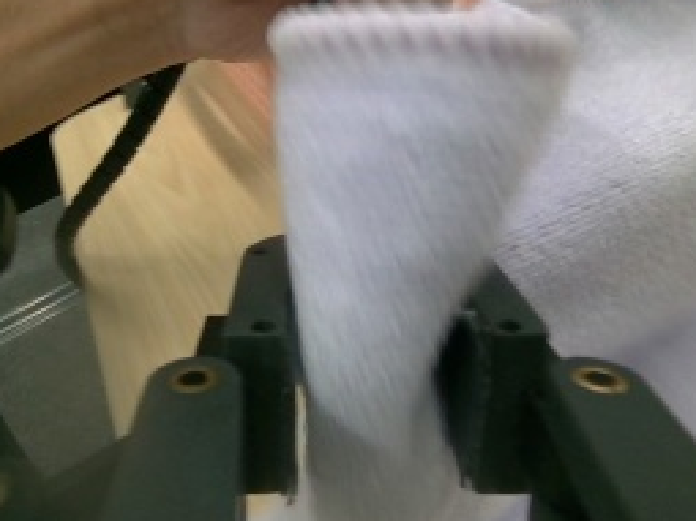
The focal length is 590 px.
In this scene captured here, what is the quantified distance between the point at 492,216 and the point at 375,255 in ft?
0.057

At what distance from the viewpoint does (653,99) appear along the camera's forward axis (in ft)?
0.494

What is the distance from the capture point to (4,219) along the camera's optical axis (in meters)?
0.301

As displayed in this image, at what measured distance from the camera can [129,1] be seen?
0.567 ft

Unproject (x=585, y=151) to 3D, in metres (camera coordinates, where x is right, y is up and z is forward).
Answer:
(0.057, 0.027, 0.147)

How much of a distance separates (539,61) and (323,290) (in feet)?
0.136

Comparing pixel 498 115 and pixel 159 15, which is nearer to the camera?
pixel 498 115

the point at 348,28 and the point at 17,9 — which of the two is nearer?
the point at 348,28

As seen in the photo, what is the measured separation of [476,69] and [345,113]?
17 mm

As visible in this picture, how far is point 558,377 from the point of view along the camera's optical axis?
0.239ft

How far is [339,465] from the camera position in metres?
0.090

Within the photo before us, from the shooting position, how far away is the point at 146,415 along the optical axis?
6.3cm

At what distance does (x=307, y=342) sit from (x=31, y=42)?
151mm

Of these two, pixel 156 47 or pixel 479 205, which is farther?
pixel 156 47

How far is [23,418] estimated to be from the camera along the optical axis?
1.192 m

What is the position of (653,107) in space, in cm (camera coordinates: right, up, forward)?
(7.5, 3.8, 14.9)

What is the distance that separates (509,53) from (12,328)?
156.5 cm

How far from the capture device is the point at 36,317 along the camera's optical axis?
4.579ft

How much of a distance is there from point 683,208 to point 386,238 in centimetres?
10.0

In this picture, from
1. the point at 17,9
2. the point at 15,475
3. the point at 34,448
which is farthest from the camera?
the point at 34,448

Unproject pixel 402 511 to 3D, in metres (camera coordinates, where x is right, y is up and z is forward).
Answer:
(0.008, -0.039, 0.093)

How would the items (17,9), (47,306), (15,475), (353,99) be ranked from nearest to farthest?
(15,475) < (353,99) < (17,9) < (47,306)

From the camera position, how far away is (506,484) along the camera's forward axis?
82 millimetres
